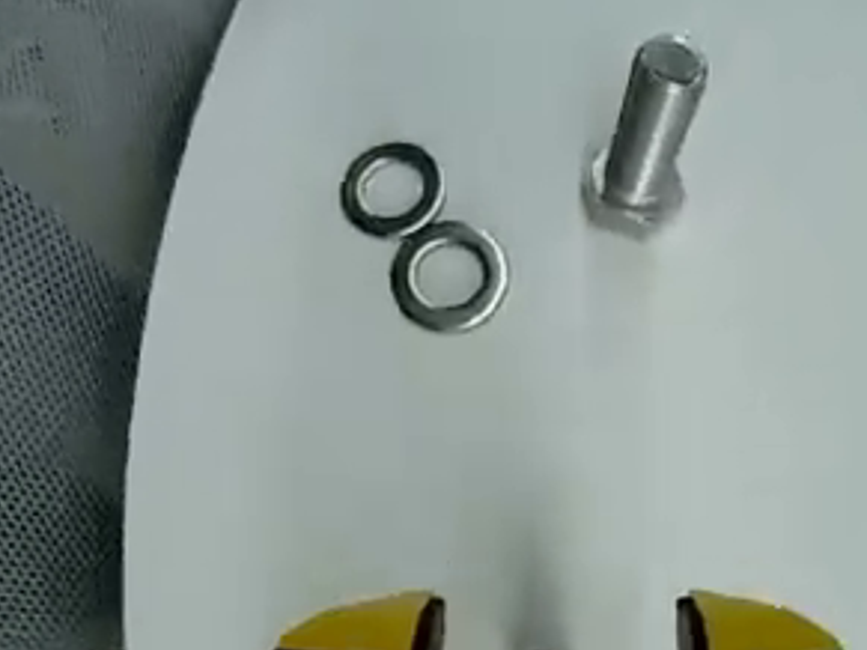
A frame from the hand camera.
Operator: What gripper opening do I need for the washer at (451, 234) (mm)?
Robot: 37mm
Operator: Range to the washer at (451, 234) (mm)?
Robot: 201mm
